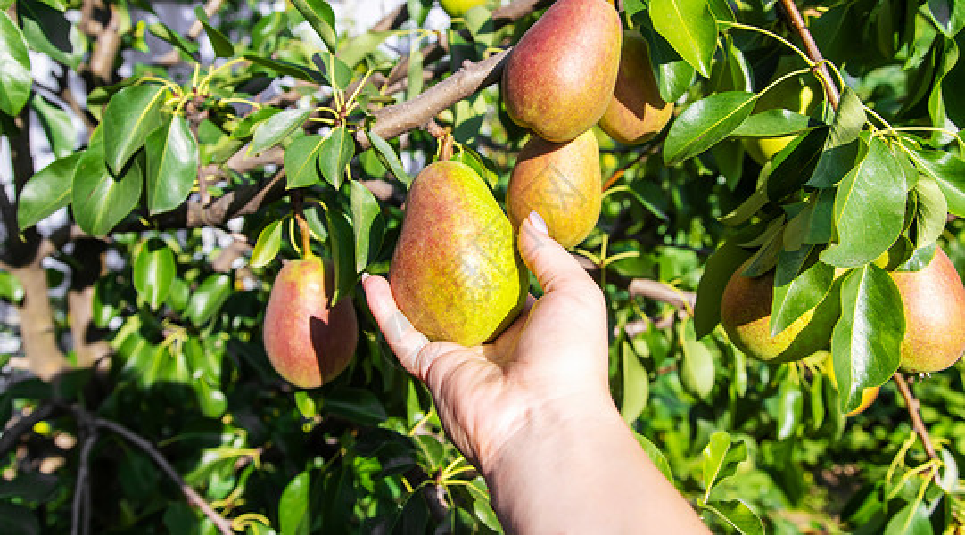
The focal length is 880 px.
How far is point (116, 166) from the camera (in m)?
0.577
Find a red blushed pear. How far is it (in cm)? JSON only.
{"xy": [309, 325], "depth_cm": 60.4}
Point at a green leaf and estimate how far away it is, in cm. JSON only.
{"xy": [867, 334], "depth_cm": 44.8}
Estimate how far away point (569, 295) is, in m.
0.507
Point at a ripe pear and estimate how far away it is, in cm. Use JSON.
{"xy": [457, 259], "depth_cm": 48.3}
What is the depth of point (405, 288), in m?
0.499
